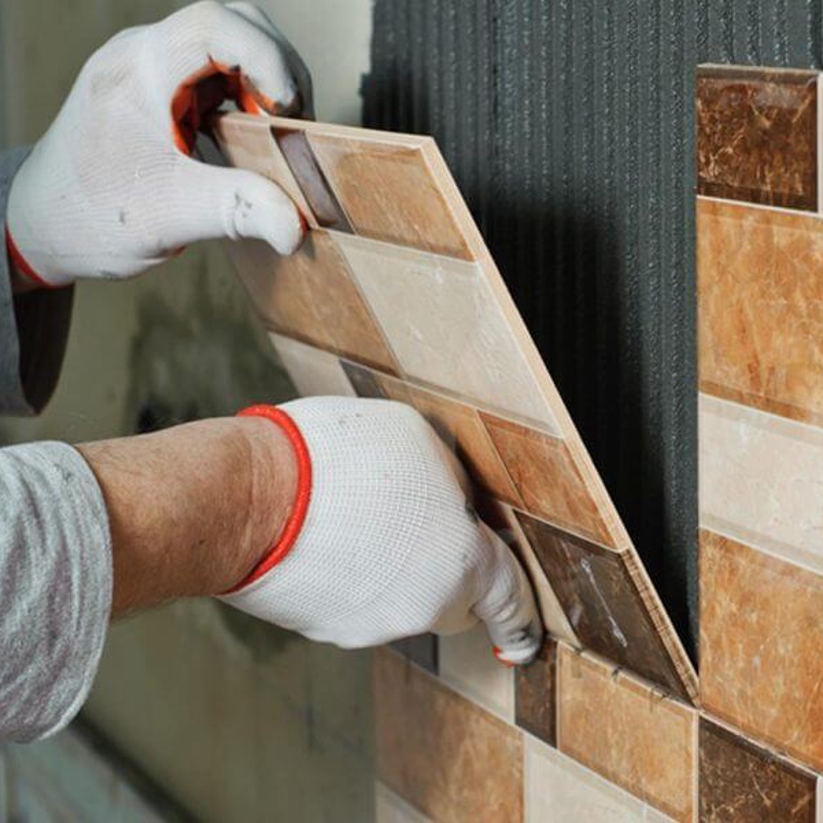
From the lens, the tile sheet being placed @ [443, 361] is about 43.3 inches away.
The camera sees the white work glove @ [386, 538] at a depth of 42.8 inches.
